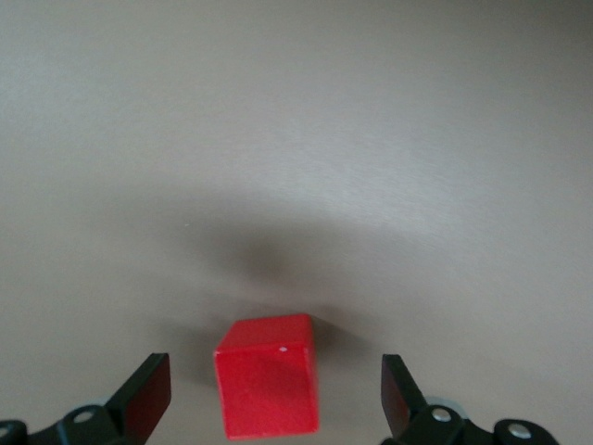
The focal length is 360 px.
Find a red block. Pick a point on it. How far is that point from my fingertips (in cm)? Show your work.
Where the fingertips would meet: at (276, 362), depth ~ 16.4 cm
Red block: at (264, 357), depth ~ 18.4 cm
Forward = object depth - fingertip depth = 18.4 - 16.4 = 2.0 cm
Right of the fingertips ~ -0.8 cm
Down from the fingertips ~ 0.5 cm
Distance = sqrt(forward**2 + right**2 + down**2) = sqrt(2.0**2 + (-0.8)**2 + 0.5**2) = 2.2 cm
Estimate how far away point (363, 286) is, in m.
0.228
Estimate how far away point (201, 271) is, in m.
0.231
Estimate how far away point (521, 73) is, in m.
0.216
